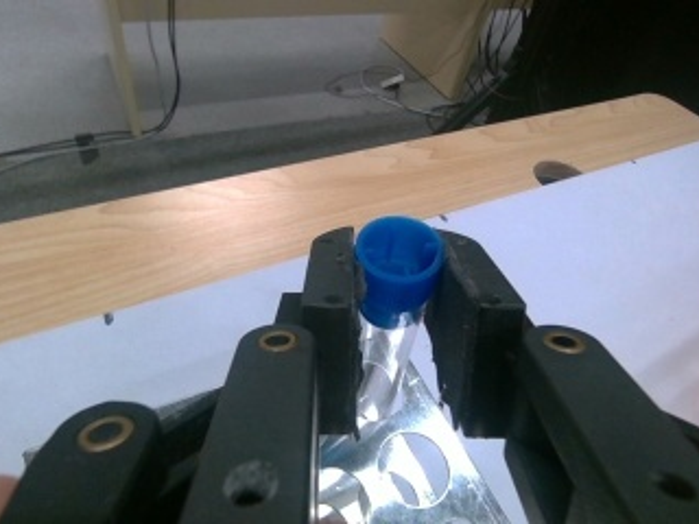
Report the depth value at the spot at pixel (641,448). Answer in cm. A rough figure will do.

5

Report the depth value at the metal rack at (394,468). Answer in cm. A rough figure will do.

12

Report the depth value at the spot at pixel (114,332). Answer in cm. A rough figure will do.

22

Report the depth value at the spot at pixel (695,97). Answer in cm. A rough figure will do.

108

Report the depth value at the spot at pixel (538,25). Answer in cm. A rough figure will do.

126

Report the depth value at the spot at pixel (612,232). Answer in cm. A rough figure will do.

32

